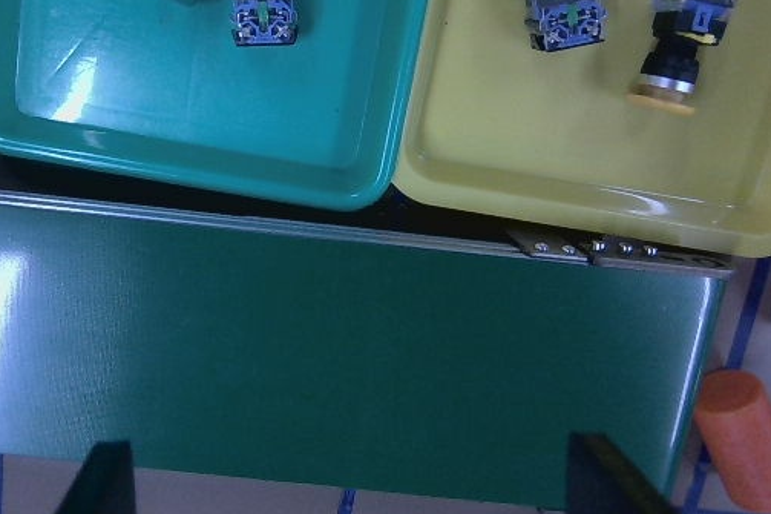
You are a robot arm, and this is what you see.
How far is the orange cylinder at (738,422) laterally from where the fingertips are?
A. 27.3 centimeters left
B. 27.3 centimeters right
B
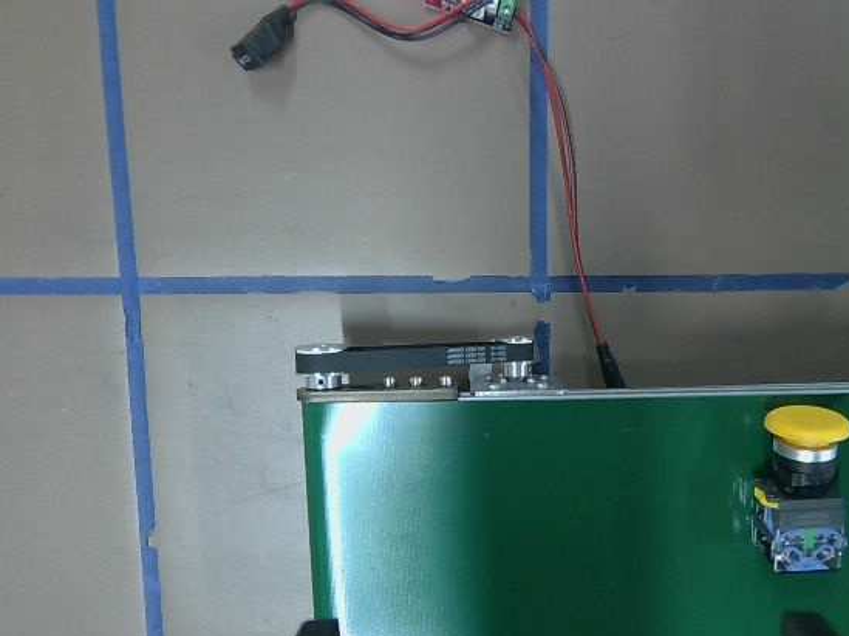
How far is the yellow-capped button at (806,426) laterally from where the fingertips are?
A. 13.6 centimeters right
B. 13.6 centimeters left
A
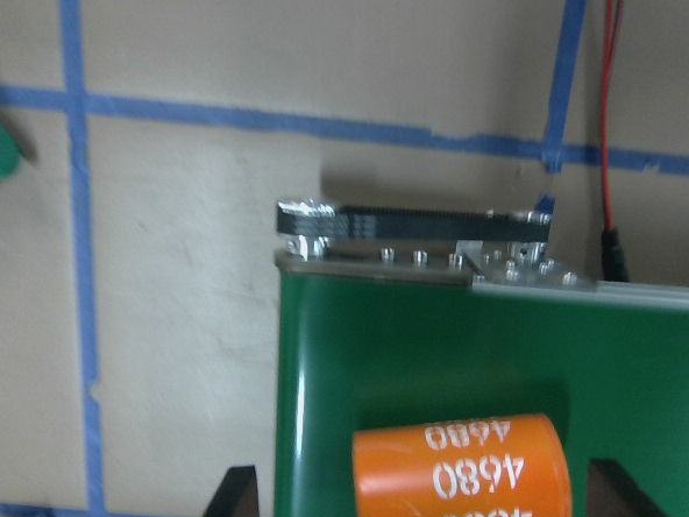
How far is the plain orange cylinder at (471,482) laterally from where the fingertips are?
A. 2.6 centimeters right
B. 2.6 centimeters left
A
